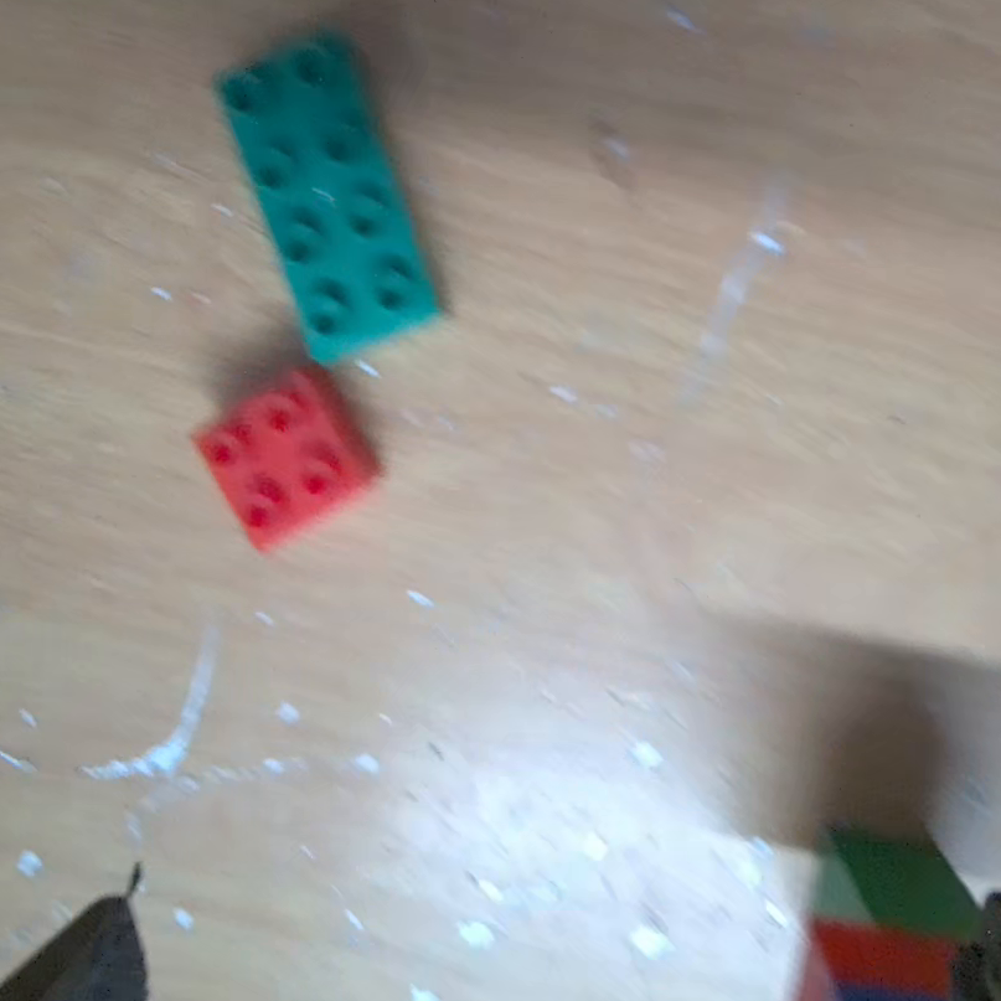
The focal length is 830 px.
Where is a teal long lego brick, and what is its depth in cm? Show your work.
Position in the image: (298, 99)
Opposite edges: (266, 218), (395, 174)
Apparent size = √((395 - 266)² + (218 - 174)²) = 136 px
Actual size ≈ 3.2 cm
Distance from the camera = focal length × actual size / apparent size = 830 × 3.2 / 136 = 19.5 cm
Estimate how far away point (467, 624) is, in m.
0.226
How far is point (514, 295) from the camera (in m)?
0.211
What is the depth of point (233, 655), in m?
0.228
